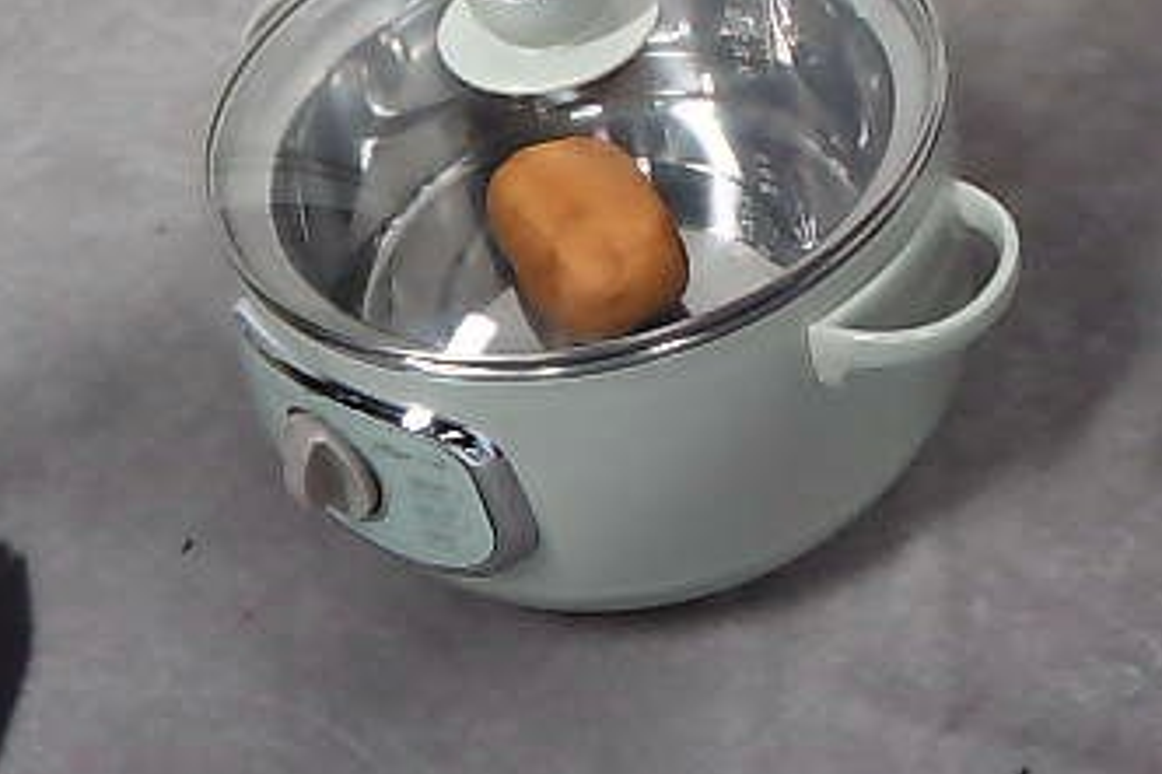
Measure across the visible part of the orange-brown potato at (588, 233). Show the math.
Physical size ~ 5.5 cm
Edge pixels: (516, 270), (660, 198)
Apparent size = sqrt((660 - 516)**2 + (270 - 198)**2) = 161 px
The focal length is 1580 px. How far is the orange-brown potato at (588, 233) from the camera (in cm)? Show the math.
Depth = focal length * physical size / apparent size = 1580 * 5.5 / 161 = 54.0 cm
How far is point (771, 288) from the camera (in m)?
0.432
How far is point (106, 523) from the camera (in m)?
0.591
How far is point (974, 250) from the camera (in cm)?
47.6
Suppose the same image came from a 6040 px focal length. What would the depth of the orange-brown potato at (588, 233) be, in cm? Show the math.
Depth = focal length * physical size / apparent size = 6040 * 5.5 / 161 = 206.3 cm
